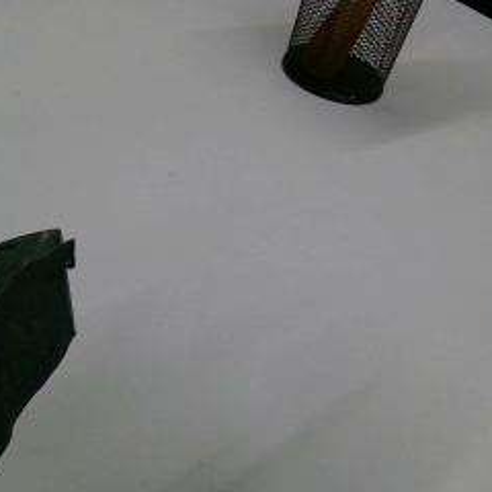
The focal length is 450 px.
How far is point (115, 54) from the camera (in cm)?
29.6
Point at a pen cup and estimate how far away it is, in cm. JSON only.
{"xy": [349, 33], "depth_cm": 29.3}
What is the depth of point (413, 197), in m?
0.27
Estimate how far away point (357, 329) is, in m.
0.19
